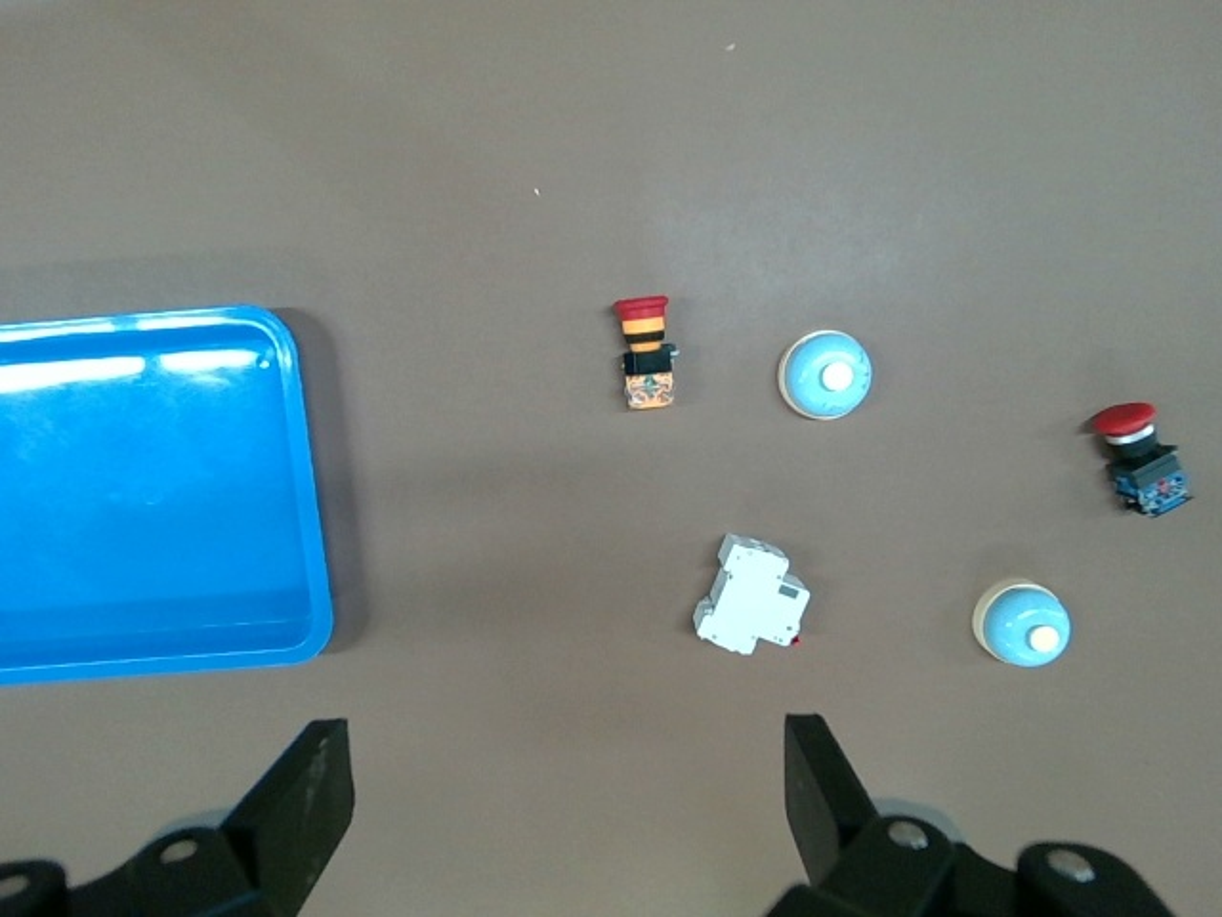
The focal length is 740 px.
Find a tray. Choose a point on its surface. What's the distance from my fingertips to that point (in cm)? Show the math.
Where the fingertips would meet: at (566, 730), depth ~ 16.4 cm
Tray: at (163, 530), depth ~ 56.4 cm
Forward = object depth - fingertip depth = 56.4 - 16.4 = 40.0 cm
Right of the fingertips ~ -33.7 cm
Down from the fingertips ~ -0.7 cm
Total distance = sqrt(forward**2 + right**2 + down**2) = sqrt(40.0**2 + (-33.7)**2 + (-0.7)**2) = 52.3 cm
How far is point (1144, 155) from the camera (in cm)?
51.7
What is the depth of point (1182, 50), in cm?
50.6
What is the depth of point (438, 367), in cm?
54.6
